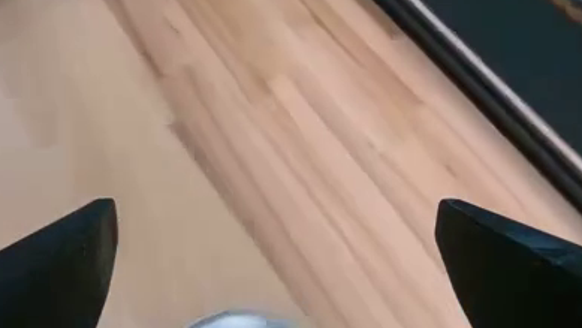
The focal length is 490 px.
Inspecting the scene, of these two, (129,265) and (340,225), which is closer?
(129,265)

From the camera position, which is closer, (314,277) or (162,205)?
(162,205)

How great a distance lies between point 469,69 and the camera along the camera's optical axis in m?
0.494

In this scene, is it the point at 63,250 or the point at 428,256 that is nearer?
the point at 63,250

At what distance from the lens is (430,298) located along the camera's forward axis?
1.391ft

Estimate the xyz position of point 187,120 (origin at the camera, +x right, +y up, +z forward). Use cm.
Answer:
(-10.5, 4.4, 48.0)

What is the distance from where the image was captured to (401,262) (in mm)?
435

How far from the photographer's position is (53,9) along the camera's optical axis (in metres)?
0.349

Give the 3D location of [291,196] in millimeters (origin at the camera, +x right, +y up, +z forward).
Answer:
(-1, -30, 453)

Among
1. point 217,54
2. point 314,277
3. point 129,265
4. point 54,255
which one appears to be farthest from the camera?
point 217,54

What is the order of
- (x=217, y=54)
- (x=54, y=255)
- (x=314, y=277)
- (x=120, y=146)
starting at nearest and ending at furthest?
(x=54, y=255)
(x=120, y=146)
(x=314, y=277)
(x=217, y=54)

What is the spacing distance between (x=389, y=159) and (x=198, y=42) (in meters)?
0.236

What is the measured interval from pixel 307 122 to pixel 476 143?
6.32 inches

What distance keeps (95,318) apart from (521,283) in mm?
77

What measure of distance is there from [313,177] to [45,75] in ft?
0.816

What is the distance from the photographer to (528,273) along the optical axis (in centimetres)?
8.4

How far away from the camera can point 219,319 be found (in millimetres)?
181

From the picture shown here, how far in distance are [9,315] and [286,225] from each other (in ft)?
1.262

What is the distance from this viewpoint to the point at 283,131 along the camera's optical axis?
1.569 ft

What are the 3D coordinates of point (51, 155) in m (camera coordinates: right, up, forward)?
(-0.158, 0.006, 0.304)

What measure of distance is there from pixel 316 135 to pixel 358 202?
77 millimetres

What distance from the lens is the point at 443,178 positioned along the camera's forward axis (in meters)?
0.465

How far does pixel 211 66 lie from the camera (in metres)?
0.505
